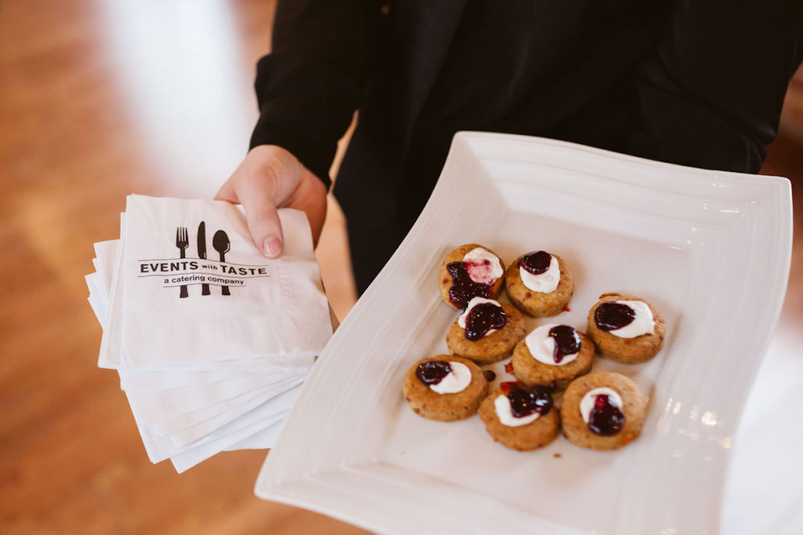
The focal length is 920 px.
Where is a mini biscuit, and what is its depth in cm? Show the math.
Pixel: (445, 401)
Opposite edges: (404, 395), (487, 390)
Size in pixels = √((487 − 404)² + (395 − 390)²) = 83 px
Actual size ≈ 5.0 cm
Depth = focal length × actual size ÷ size in pixels = 920 × 5.0 ÷ 83 = 55.4 cm
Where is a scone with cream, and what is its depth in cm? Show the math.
Pixel: (602, 410)
Opposite edges: (561, 417), (646, 404)
Size in pixels = √((646 − 561)² + (417 − 404)²) = 86 px
Actual size ≈ 5.0 cm
Depth = focal length × actual size ÷ size in pixels = 920 × 5.0 ÷ 86 = 53.5 cm
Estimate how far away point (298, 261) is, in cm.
64.1
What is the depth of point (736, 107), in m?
0.628
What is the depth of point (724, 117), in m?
0.637
